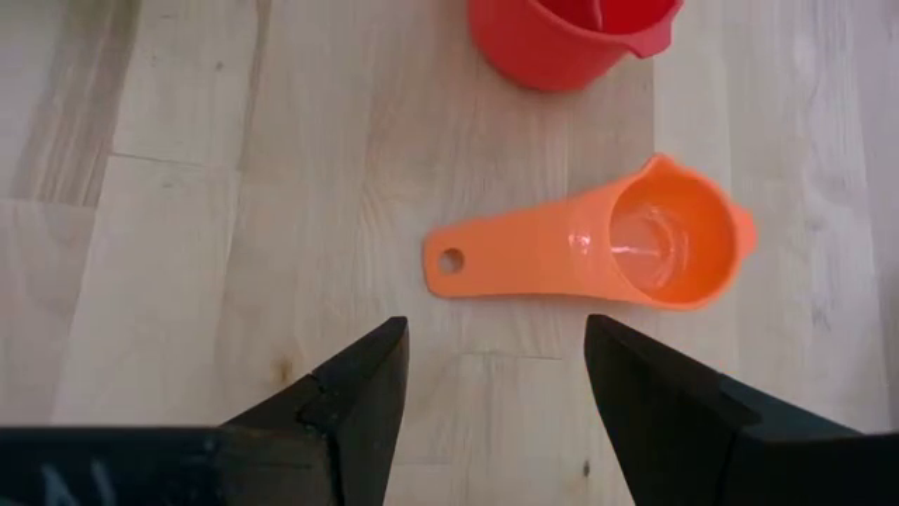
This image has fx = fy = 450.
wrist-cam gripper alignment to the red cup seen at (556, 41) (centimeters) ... 2.9 to the right and 7.1 up
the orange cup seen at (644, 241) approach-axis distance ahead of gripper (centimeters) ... 10.0
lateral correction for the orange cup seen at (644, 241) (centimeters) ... 7.7 to the right
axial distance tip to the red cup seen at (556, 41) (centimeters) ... 9.1
